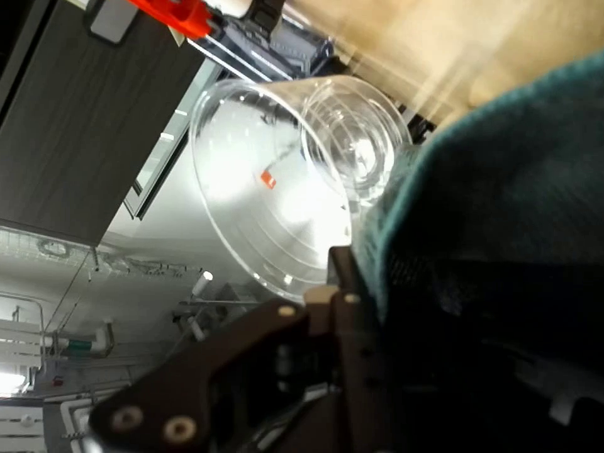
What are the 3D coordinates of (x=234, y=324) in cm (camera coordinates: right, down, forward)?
(-1.6, 2.4, 11.1)

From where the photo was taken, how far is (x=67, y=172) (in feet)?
4.12

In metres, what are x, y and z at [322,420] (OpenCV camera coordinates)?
(0.004, 0.036, 0.086)

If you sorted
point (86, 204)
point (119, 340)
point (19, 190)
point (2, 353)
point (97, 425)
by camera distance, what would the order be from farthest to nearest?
point (119, 340) > point (2, 353) > point (86, 204) > point (19, 190) > point (97, 425)

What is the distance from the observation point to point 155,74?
48.60 inches

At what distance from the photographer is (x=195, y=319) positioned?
5.14 metres

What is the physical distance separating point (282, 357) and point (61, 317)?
5.19 meters

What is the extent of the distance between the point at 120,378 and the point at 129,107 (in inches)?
159.70

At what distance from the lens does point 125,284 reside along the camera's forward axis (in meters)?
4.76

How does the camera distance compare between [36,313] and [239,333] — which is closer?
[239,333]

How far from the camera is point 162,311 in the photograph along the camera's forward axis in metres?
5.07

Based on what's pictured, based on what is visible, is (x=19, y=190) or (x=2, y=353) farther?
(x=2, y=353)

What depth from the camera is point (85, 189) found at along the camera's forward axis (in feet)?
4.31

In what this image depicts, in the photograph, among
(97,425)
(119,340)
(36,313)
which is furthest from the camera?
(119,340)

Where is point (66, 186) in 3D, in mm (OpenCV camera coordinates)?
(-676, -115, 1281)

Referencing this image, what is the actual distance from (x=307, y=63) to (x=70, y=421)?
412.8 cm

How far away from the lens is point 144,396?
86mm

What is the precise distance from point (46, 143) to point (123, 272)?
3.78 meters

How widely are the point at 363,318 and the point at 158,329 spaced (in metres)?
5.40

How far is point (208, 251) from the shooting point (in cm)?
514.3

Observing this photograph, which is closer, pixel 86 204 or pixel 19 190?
pixel 19 190

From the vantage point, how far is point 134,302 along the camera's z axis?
4.88 m

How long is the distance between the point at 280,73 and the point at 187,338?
16.615ft
